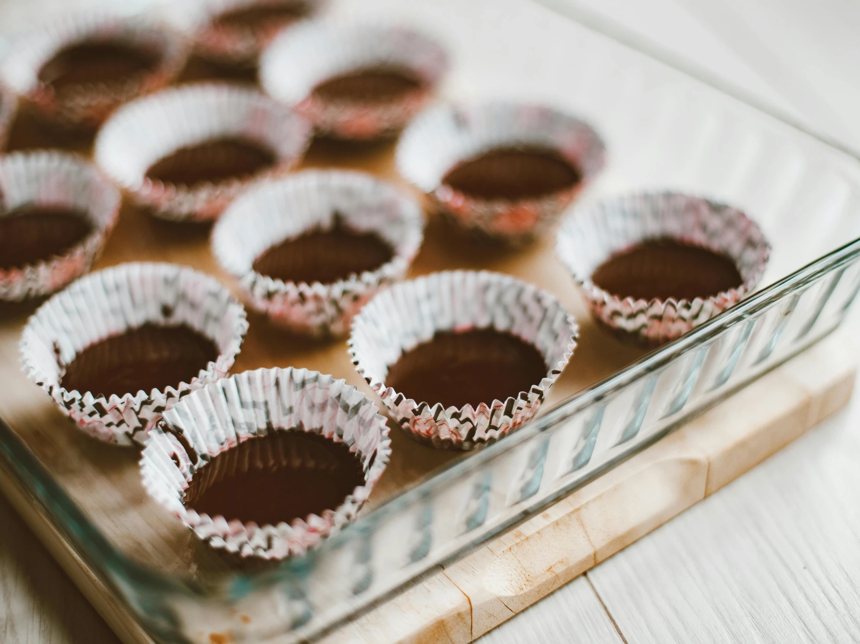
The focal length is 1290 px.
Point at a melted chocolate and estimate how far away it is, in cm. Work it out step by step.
Position in the image: (276, 478)
Edge pixels: (186, 493), (360, 466)
Apparent size = √((360 − 186)² + (493 − 466)²) = 176 px
Real size ≈ 4.8 cm
Distance = focal length × real size ÷ apparent size = 1290 × 4.8 ÷ 176 = 35.2 cm
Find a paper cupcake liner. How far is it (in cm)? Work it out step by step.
Position in the image: (255, 420)
Edge pixels: (142, 474), (385, 424)
Apparent size = √((385 − 142)² + (474 − 424)²) = 248 px
Real size ≈ 6.8 cm
Distance = focal length × real size ÷ apparent size = 1290 × 6.8 ÷ 248 = 35.4 cm
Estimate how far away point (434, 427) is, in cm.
35.5
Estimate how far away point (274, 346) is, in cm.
40.7
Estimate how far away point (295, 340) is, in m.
0.408
